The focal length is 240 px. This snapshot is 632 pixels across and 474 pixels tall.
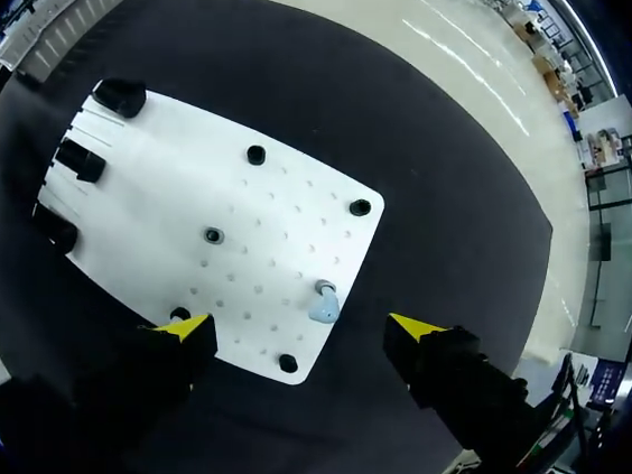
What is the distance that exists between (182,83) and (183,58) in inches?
1.38

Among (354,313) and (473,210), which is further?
(473,210)

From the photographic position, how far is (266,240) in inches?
6.06

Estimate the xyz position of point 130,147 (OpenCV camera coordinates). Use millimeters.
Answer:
(-142, -69, 131)

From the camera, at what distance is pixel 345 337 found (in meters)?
0.168

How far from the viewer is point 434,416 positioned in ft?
0.623

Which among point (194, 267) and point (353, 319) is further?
point (353, 319)

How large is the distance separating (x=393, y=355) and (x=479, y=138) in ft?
0.884

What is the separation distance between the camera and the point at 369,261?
0.174 meters

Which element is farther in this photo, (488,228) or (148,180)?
(488,228)

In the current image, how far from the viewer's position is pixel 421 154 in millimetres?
193

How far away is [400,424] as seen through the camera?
0.585ft

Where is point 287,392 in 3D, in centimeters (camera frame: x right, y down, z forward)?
(-2.1, 12.1, 15.5)

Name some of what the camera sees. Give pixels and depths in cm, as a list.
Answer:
- pale blue earbud (322,304): 13.3 cm

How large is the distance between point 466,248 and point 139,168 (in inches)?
11.56

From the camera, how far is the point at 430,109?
20.2 centimetres

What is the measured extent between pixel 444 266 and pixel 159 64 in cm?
32.6

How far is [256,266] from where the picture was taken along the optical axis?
15.2 cm
